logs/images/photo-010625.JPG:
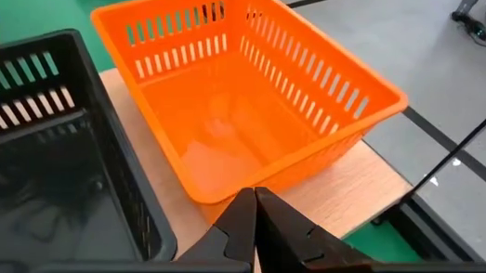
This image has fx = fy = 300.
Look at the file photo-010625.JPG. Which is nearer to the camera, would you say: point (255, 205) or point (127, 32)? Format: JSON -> {"answer": "point (255, 205)"}
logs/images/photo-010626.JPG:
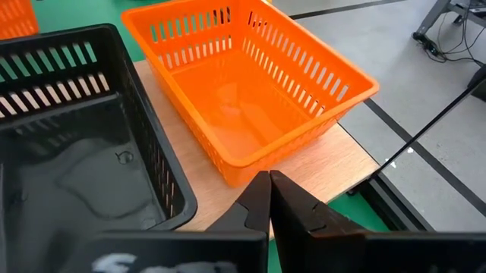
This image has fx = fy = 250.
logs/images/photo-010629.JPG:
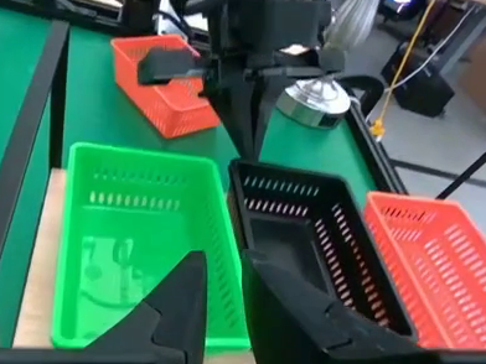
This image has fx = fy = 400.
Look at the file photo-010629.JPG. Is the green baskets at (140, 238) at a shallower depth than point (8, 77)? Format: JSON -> {"answer": true}
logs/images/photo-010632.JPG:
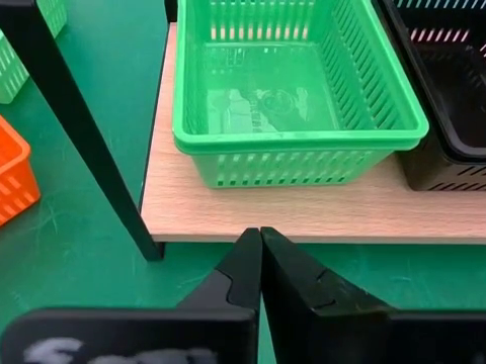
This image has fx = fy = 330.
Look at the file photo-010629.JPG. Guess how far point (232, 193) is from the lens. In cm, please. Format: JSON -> {"answer_cm": 33.0}
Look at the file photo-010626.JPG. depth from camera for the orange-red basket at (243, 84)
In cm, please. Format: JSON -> {"answer_cm": 22.8}
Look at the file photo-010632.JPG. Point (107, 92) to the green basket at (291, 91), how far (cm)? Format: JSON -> {"answer_cm": 16.7}
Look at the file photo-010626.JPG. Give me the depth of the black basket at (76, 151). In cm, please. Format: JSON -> {"answer_cm": 17.3}
